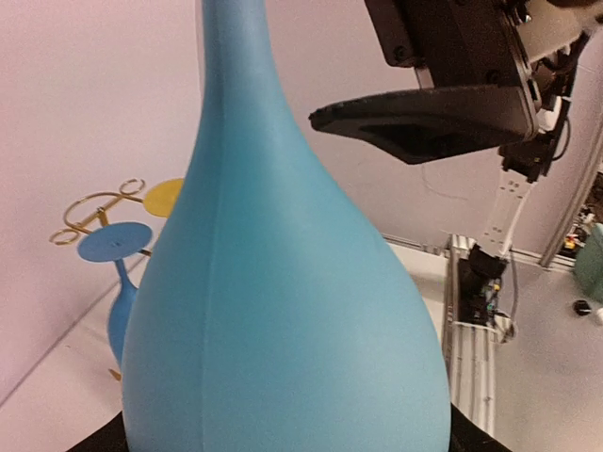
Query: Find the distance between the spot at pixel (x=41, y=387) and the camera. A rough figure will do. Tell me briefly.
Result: Around 0.42 metres.
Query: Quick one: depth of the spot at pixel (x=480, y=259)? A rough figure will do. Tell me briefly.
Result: Looks like 0.56 metres.
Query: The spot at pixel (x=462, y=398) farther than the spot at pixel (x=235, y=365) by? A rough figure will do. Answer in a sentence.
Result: It's 0.40 metres farther away.
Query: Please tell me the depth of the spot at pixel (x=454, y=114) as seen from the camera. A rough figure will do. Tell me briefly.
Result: 0.09 metres.
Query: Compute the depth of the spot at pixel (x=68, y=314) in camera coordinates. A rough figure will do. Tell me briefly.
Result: Close to 0.56 metres.
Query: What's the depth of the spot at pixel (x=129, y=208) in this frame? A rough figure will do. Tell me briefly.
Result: Depth: 0.70 metres.
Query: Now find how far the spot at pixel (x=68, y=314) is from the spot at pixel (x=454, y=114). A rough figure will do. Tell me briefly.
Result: Around 0.76 metres, point to point.
